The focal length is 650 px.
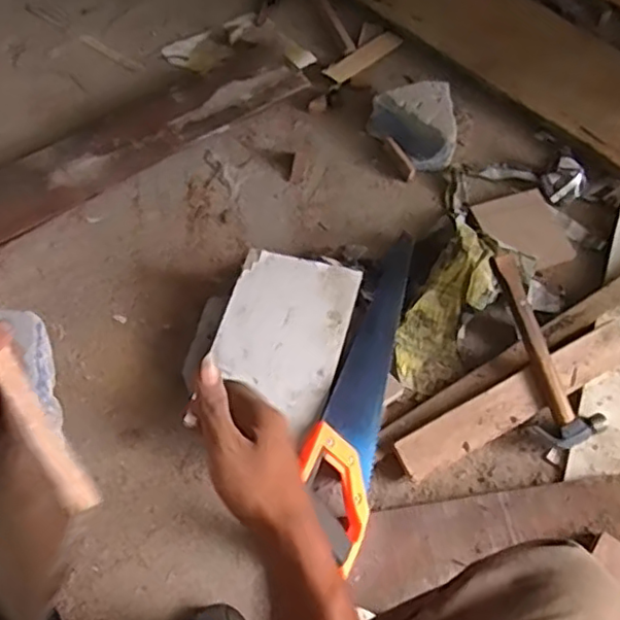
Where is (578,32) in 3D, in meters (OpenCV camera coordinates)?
(0.474, -0.491, 1.150)

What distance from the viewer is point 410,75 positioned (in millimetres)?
1100

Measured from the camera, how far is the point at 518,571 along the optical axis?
464mm

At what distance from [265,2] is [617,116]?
655mm

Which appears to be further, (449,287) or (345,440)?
(449,287)

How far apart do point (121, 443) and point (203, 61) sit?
0.680 m

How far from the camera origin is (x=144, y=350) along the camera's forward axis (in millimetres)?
851

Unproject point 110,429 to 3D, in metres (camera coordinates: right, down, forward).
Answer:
(-0.244, 0.147, 0.796)

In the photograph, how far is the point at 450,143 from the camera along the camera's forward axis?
3.194 feet

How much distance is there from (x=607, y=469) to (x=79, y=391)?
656mm

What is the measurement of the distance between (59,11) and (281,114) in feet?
1.625

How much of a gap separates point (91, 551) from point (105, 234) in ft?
1.441

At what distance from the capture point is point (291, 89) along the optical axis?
1.066 metres

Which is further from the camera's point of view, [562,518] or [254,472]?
[562,518]

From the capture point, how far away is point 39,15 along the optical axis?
3.887ft

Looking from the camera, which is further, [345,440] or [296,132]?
[296,132]

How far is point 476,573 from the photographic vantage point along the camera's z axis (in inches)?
18.55

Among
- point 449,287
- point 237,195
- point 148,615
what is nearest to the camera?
point 148,615

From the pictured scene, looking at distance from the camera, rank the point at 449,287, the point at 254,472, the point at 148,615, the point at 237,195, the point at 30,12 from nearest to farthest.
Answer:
1. the point at 254,472
2. the point at 148,615
3. the point at 449,287
4. the point at 237,195
5. the point at 30,12

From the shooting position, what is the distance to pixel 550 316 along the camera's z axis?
88.4 centimetres

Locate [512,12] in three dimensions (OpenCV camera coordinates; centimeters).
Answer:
(36.6, -53.7, 117.6)

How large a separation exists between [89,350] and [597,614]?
0.655 metres

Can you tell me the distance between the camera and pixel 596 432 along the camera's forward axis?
0.796m
